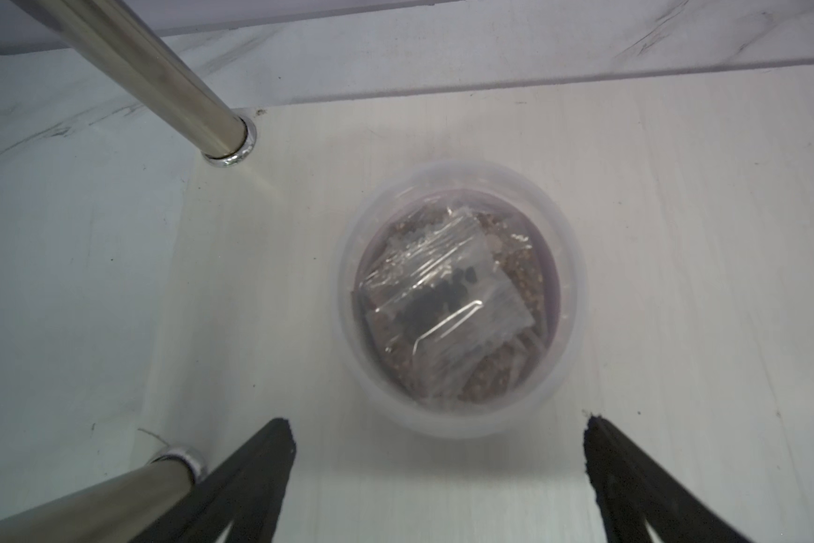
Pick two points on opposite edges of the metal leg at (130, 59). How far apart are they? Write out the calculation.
Physical span ≈ 2.4 cm
Opposite edges: (114, 80), (153, 31)
Apparent span = √((153 − 114)² + (80 − 31)²) = 63 px
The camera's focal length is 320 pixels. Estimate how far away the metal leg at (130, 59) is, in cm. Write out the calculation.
Distance = focal length × physical span ÷ apparent span = 320 × 2.4 ÷ 63 = 12.2 cm
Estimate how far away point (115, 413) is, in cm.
20.4
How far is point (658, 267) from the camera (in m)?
0.144
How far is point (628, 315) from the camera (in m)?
0.139
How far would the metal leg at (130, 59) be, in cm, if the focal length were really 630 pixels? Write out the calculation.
Distance = focal length × physical span ÷ apparent span = 630 × 2.4 ÷ 63 = 24.0 cm
